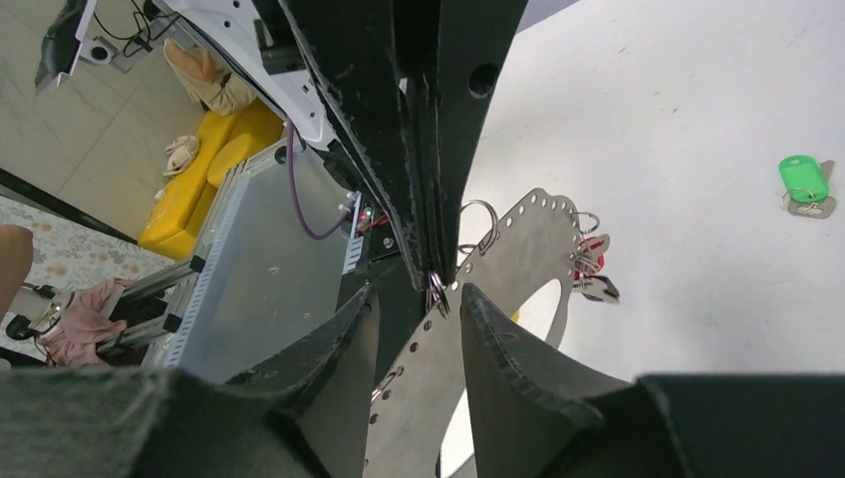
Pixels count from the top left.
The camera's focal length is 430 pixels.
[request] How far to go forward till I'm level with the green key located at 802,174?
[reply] about 16.6 cm
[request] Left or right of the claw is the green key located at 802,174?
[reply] right
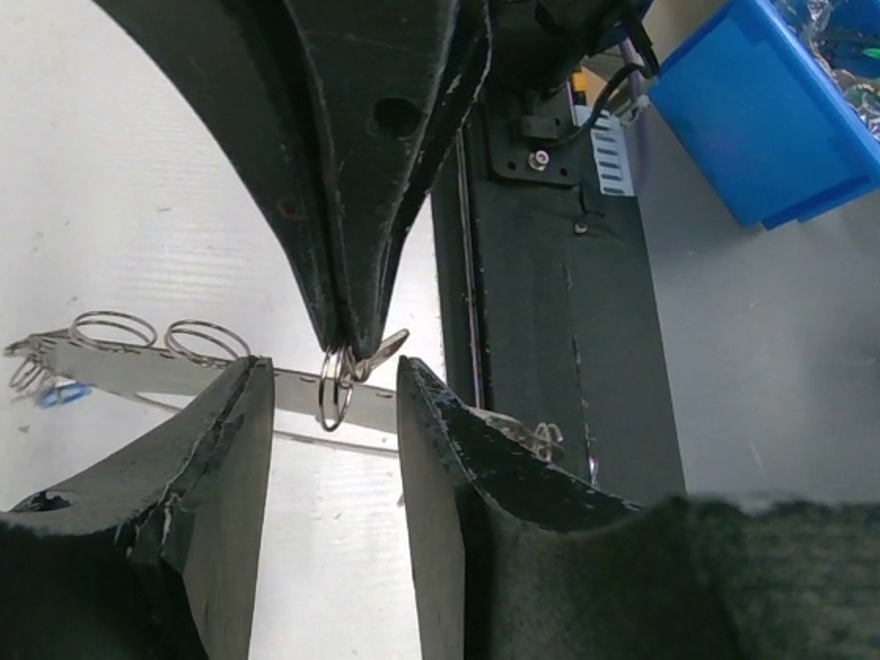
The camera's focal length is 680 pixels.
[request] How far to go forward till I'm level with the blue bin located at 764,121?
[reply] about 29.6 cm
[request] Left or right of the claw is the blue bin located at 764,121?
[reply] right
